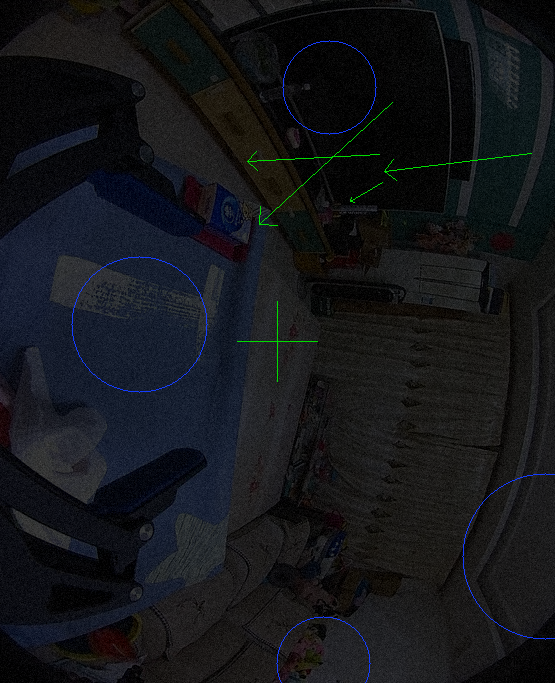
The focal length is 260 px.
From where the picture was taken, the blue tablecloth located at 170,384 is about 27 centimeters away.
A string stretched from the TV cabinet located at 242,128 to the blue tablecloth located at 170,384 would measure 131 centimeters.
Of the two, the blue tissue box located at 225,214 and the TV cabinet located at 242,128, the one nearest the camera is the blue tissue box.
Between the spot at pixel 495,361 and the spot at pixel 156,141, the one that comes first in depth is the spot at pixel 156,141.
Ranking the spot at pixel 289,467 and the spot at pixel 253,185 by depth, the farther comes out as the spot at pixel 289,467.
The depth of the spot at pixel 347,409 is 262 centimeters.
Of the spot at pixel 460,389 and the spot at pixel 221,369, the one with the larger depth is the spot at pixel 460,389.
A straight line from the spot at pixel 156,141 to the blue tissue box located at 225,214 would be 105 centimeters long.
